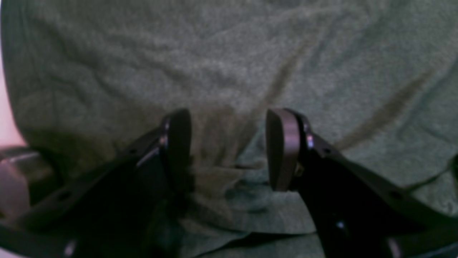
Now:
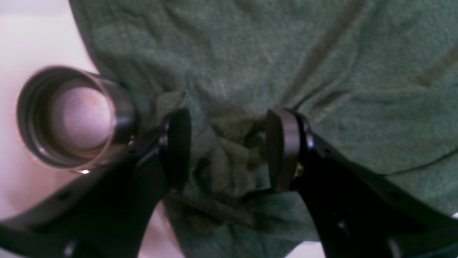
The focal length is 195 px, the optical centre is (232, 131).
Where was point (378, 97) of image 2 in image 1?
hidden
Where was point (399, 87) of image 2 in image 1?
hidden
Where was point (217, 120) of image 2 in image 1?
hidden
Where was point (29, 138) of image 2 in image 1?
out of view
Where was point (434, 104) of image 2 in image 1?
hidden
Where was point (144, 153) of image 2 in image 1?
on the gripper
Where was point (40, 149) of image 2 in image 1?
out of view
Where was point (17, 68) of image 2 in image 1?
out of view
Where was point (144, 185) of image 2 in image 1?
on the gripper
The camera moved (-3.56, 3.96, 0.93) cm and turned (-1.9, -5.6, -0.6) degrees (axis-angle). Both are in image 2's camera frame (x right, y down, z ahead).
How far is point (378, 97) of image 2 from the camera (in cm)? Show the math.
Same point in image 1: hidden, so can't triangulate
Depth by eye ≈ 12.2 cm
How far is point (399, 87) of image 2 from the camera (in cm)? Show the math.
Same point in image 1: hidden, so can't triangulate
Depth by eye ≈ 12.4 cm
